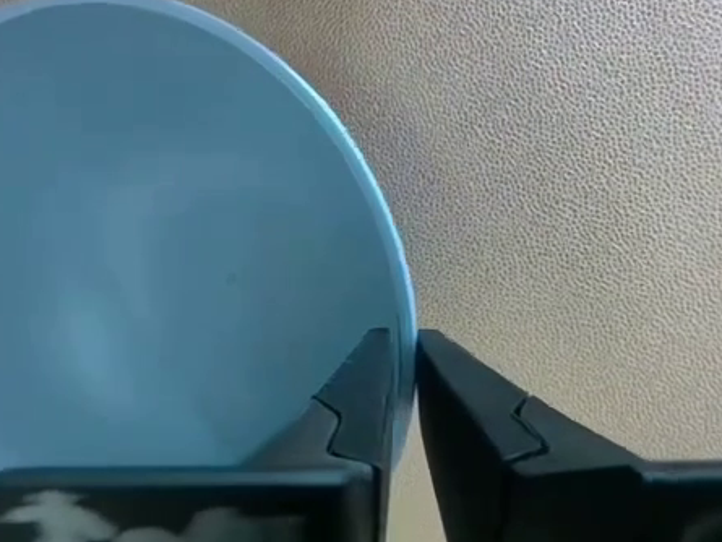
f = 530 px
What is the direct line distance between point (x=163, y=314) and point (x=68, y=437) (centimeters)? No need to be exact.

4 centimeters

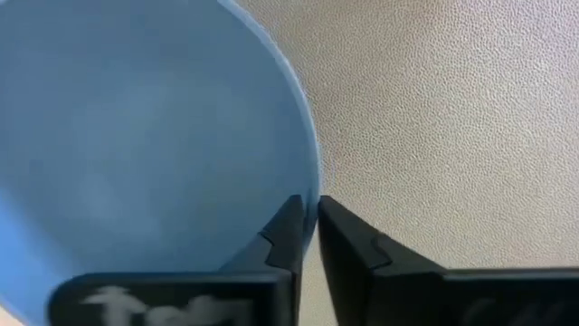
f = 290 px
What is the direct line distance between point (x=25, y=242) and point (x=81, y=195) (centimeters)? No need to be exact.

3 centimeters

